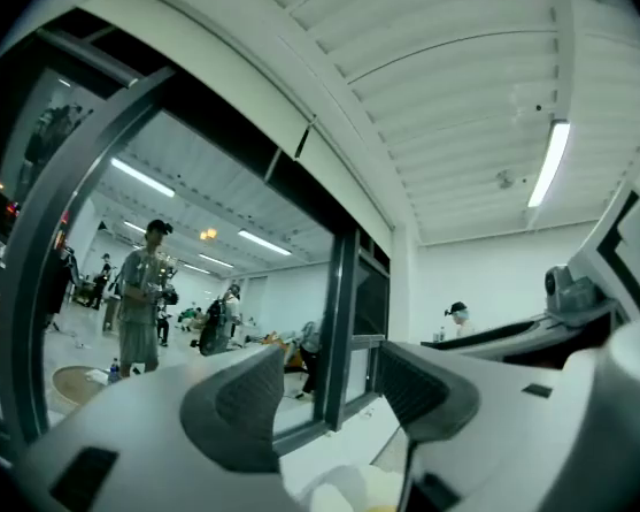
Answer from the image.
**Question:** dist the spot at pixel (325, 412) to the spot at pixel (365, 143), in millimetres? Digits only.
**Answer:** 2195

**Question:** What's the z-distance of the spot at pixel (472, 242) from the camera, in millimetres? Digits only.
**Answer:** 2286

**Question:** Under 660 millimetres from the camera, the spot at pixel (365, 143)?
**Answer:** no

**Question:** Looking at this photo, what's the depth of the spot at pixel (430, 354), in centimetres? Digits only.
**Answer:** 6.3

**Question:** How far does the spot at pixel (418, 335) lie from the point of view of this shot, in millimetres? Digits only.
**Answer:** 2080

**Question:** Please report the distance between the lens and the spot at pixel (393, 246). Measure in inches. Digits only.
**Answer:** 85.1

